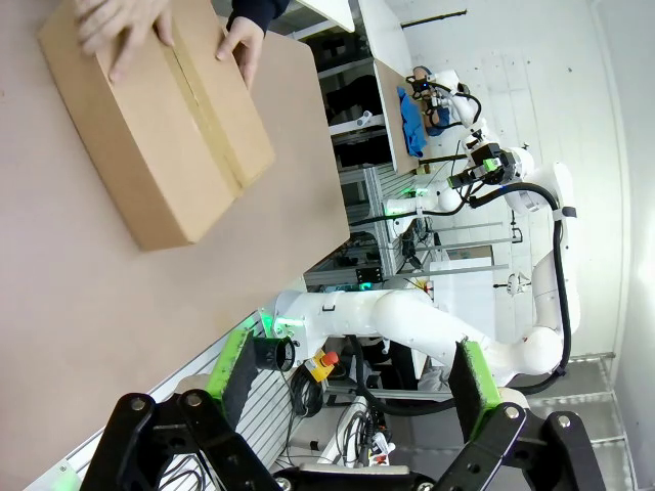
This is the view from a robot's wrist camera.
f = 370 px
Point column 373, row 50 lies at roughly 161.9 centimetres from the camera.
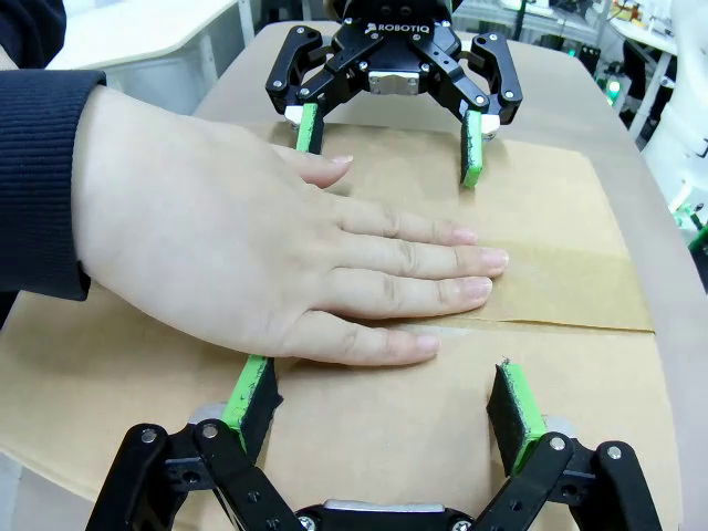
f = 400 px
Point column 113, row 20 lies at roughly 88.6 centimetres from the camera.
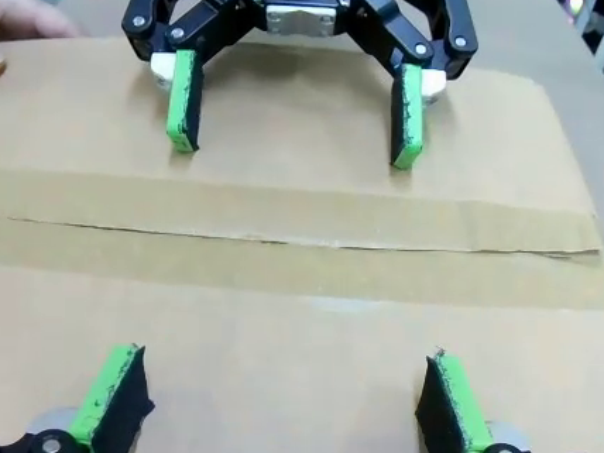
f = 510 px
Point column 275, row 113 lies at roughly 22.2 centimetres from the camera.
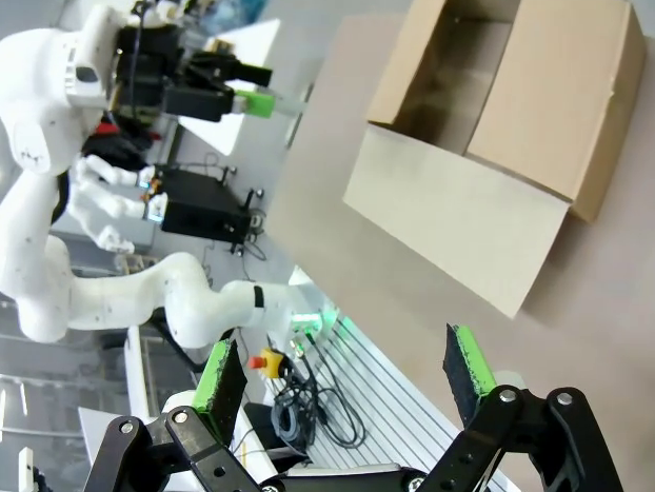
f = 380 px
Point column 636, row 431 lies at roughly 28.2 centimetres from the camera.
